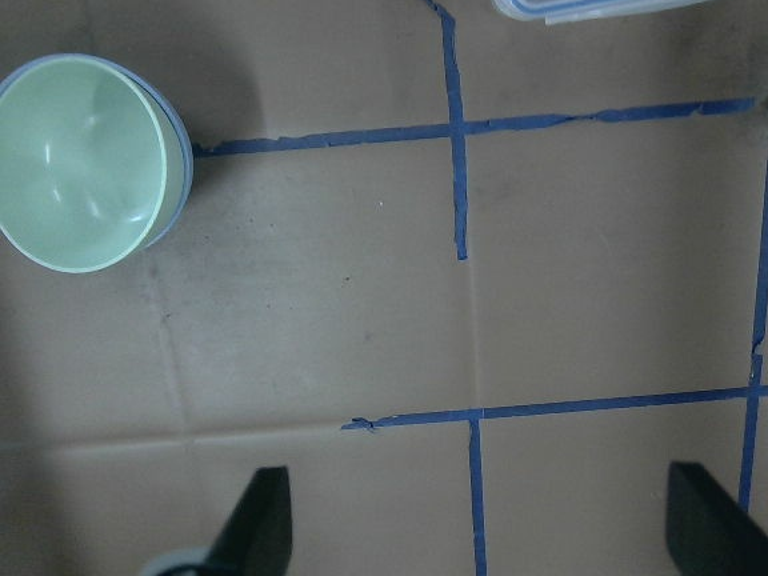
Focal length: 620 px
**Question:** how far are the fingertips from the green bowl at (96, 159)?
1) 40.6 cm 2) 21.8 cm
**Answer:** 1) 40.6 cm

